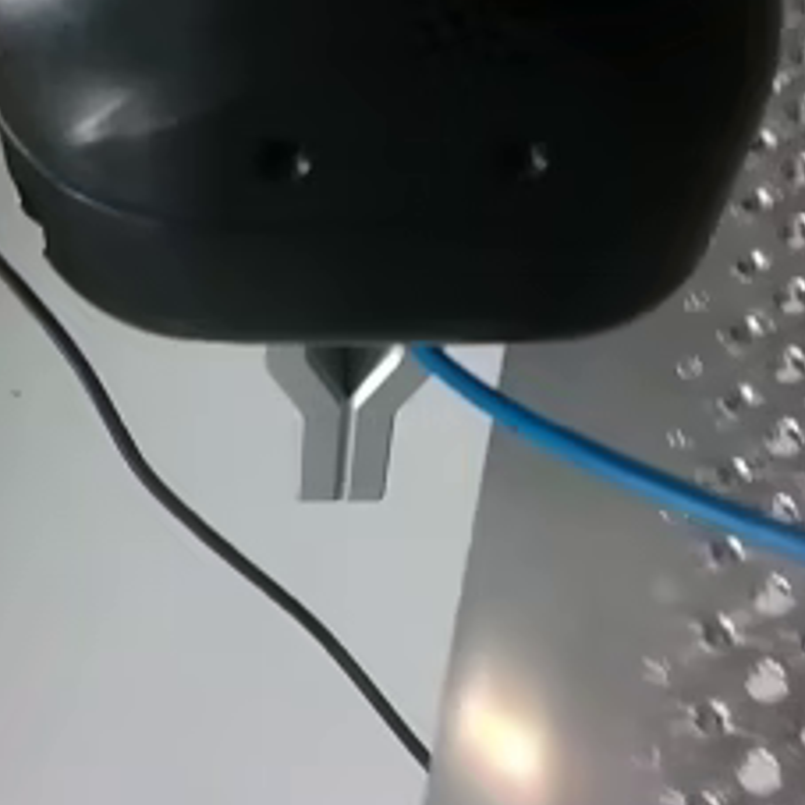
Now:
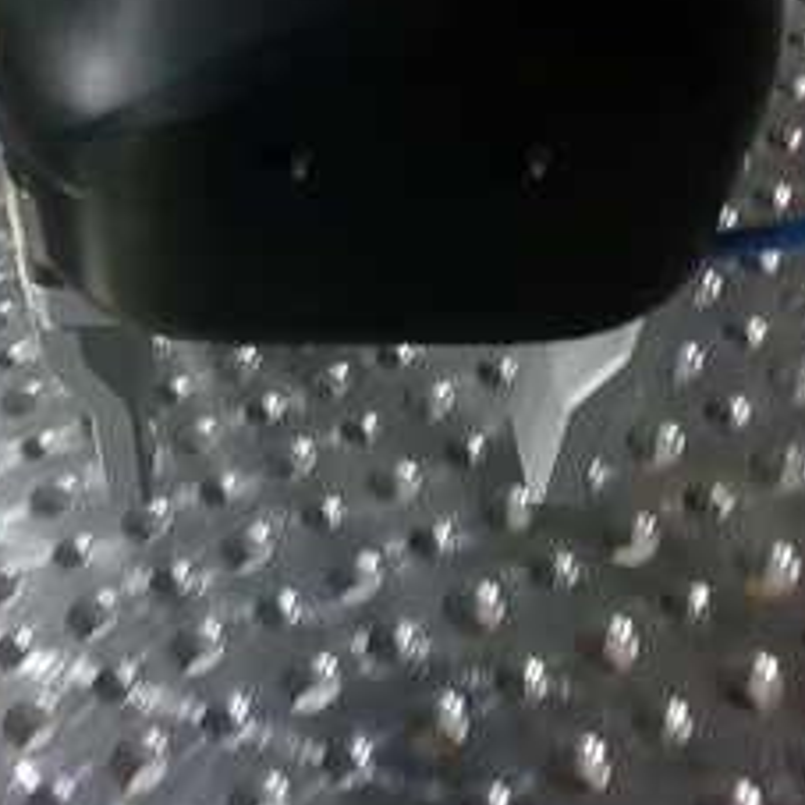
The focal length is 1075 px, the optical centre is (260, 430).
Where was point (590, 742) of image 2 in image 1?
out of view
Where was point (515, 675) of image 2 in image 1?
out of view
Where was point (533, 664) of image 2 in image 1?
out of view
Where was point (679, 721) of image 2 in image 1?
out of view
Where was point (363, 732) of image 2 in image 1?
out of view
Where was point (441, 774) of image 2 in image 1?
out of view
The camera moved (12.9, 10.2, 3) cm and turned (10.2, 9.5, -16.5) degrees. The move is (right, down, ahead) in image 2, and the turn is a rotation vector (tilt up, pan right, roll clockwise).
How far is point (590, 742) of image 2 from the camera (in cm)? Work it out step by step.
Same point in image 1: out of view, so can't triangulate
Depth ≈ 15.4 cm
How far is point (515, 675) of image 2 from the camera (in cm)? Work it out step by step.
Same point in image 1: out of view, so can't triangulate
Depth ≈ 16.3 cm
